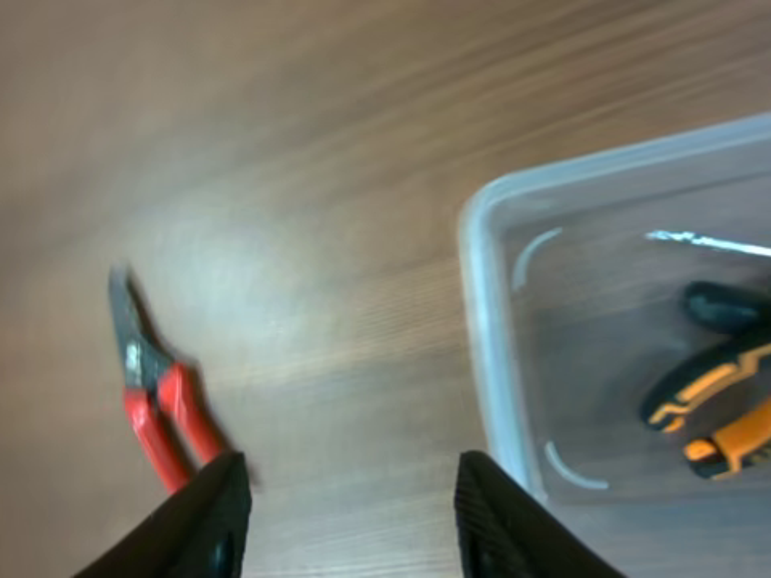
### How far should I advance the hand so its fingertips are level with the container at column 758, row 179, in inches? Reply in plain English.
The container at column 758, row 179 lies ahead of the gripper tips, along the gripper axis, by 7.7 in.

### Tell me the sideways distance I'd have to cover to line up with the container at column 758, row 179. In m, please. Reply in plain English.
Lining my fingers up with the container at column 758, row 179 takes a sideways move of 0.208 m right.

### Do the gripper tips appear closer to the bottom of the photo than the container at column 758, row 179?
Yes.

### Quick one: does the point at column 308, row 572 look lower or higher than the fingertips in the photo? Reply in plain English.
In the photo, the point at column 308, row 572 appears lower than the fingertips.

